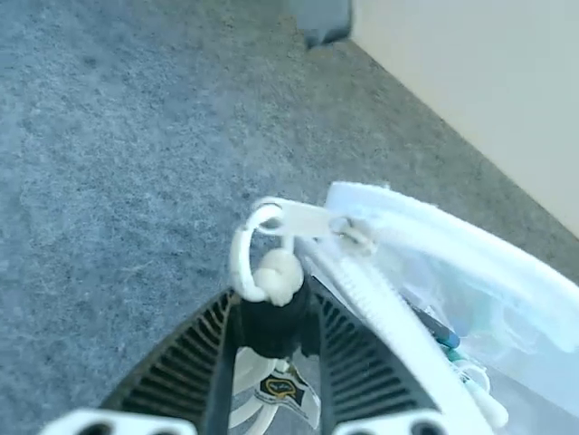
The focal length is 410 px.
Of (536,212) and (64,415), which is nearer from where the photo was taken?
(64,415)

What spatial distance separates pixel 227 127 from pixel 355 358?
292 millimetres

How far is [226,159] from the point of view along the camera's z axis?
13.03 inches

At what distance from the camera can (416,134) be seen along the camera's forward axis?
452 mm

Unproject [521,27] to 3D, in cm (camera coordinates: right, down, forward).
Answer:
(21.6, -18.6, 39.9)

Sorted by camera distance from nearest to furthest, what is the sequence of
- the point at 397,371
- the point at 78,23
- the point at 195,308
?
the point at 397,371, the point at 195,308, the point at 78,23

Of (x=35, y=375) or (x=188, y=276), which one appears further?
(x=188, y=276)

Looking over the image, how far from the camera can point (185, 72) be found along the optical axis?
37.2cm

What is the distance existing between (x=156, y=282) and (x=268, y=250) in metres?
0.080

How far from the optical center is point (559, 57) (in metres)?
0.391

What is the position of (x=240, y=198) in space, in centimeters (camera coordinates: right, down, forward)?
(-4.6, -1.4, 31.2)

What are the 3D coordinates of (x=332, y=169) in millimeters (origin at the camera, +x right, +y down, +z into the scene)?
(29, -44, 370)

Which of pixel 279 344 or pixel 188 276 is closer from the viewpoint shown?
pixel 279 344

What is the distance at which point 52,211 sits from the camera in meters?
0.254

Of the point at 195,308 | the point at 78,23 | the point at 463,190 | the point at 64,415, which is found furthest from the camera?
the point at 463,190

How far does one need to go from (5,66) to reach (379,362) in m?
0.351

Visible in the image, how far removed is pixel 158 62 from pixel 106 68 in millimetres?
46

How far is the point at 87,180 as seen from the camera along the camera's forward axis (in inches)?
10.82

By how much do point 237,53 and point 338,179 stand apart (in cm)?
17.4

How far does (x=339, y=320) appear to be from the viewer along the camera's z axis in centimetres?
10.4

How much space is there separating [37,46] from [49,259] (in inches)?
7.66

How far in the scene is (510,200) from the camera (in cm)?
44.5

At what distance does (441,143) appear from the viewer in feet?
1.509
